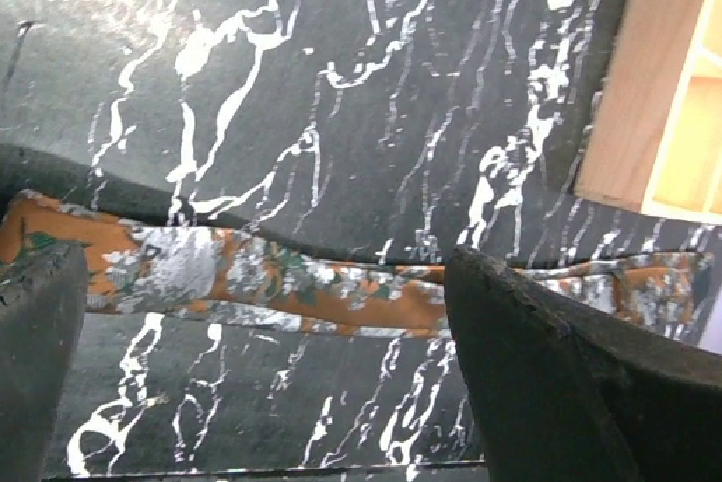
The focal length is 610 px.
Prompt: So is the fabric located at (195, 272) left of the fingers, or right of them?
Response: left

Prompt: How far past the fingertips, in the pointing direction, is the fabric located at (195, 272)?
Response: 4.4 centimetres

